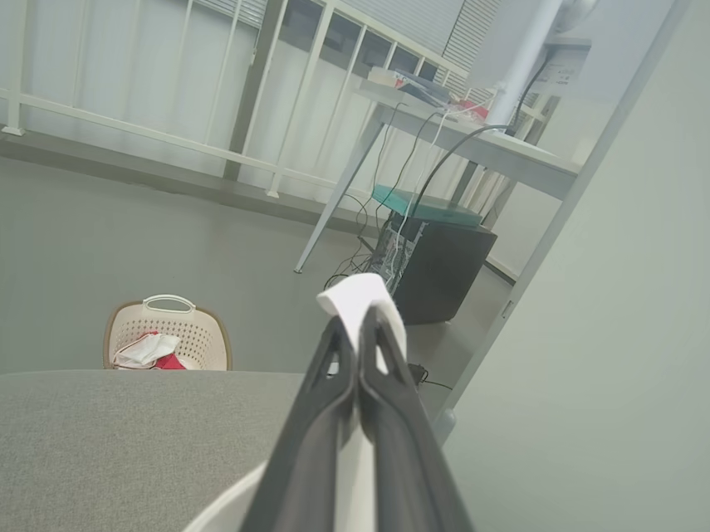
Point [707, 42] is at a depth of 0.47 meters.
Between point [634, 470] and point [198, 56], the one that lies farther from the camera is point [198, 56].
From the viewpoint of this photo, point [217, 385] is 0.47 meters away.
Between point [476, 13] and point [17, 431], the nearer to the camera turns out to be point [17, 431].
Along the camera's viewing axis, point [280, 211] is 1.71 meters out.
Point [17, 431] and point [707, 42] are 0.83 meters apart.
